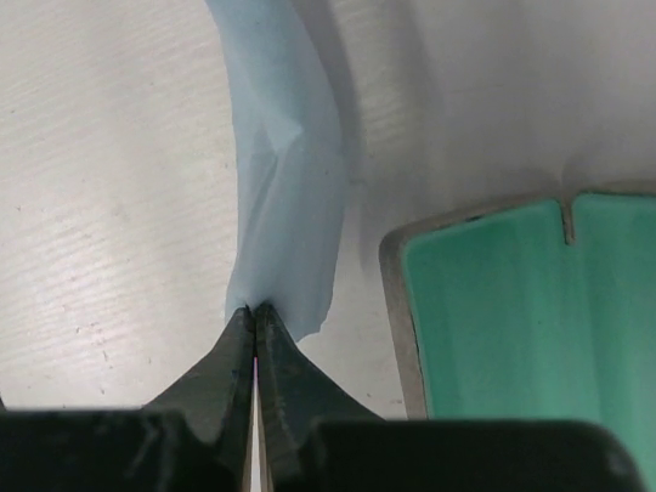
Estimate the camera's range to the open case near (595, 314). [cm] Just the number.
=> 19.7
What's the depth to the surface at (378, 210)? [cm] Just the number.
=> 21.6
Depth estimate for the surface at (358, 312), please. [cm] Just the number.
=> 22.7
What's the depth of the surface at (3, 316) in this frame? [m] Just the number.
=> 0.262
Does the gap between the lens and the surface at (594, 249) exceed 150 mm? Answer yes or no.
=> yes
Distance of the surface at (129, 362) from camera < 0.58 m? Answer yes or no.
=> yes
